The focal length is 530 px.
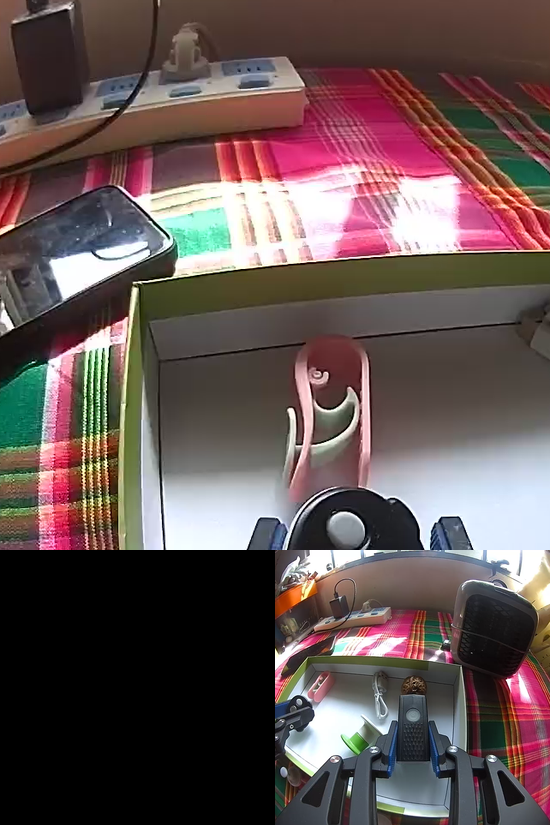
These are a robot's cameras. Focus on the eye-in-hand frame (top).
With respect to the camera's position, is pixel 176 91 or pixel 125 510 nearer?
pixel 125 510

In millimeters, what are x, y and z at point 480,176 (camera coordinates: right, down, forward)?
(112, -60, 280)

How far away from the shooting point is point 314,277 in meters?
0.158

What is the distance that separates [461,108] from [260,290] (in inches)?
10.91

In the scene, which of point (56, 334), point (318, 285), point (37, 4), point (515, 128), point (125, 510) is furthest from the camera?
point (515, 128)

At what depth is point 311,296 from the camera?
0.163 metres

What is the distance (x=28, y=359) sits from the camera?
7.08 inches

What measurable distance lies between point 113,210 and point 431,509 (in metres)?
0.182

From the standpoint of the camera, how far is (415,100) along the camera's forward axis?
36.7 centimetres

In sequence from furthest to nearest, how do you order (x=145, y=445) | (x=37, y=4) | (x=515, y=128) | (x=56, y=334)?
(x=515, y=128), (x=37, y=4), (x=56, y=334), (x=145, y=445)

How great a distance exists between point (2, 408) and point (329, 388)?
11.4cm

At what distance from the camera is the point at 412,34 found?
0.443 metres

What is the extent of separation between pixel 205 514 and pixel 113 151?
23.7 cm

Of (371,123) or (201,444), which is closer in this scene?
(201,444)

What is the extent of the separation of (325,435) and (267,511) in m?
0.026

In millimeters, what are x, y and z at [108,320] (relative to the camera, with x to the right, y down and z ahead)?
(-63, 15, 192)

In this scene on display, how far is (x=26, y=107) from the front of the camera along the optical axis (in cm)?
31.9

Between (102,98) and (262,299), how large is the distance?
0.224 m

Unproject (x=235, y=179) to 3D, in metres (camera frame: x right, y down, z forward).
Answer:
(-0.021, -0.049, 0.268)

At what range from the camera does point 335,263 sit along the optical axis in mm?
156

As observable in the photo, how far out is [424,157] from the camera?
293 mm

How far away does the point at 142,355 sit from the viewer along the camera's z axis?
0.144 meters

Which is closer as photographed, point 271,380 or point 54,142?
point 271,380
